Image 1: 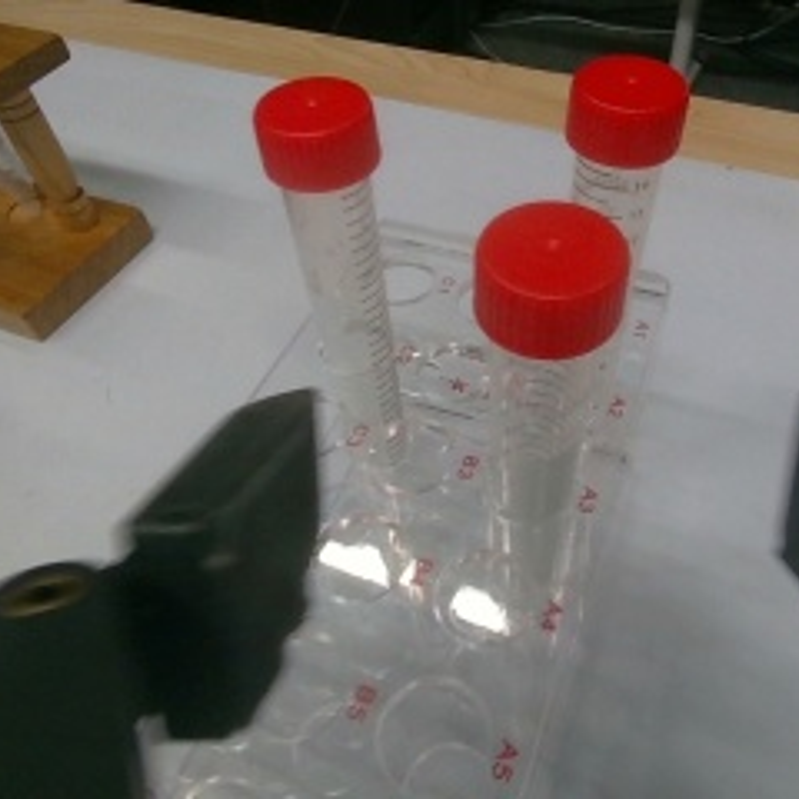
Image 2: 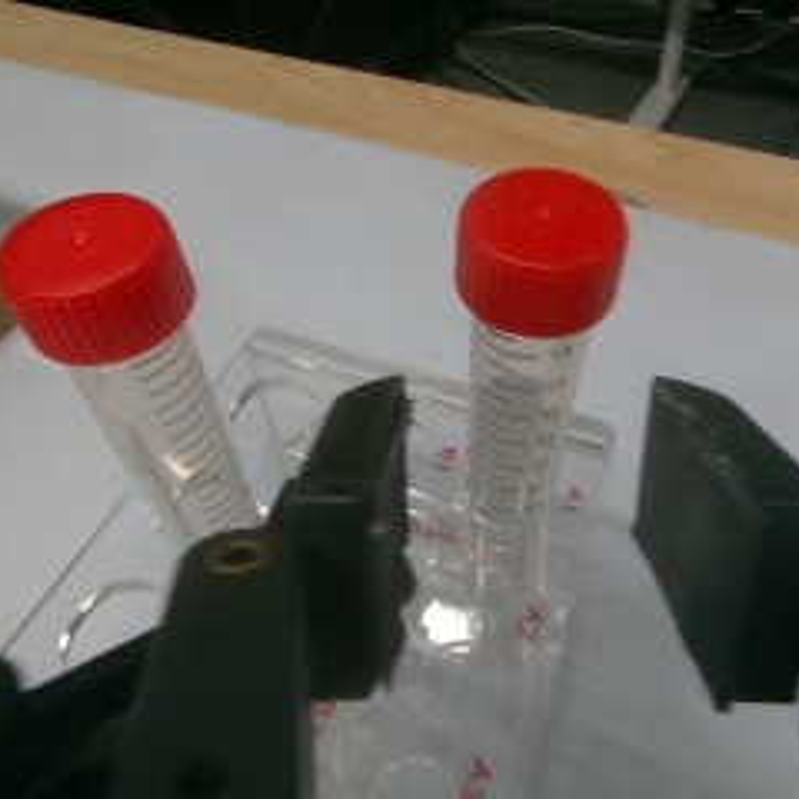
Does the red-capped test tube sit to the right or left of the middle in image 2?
right

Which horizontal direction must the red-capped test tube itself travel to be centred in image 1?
left

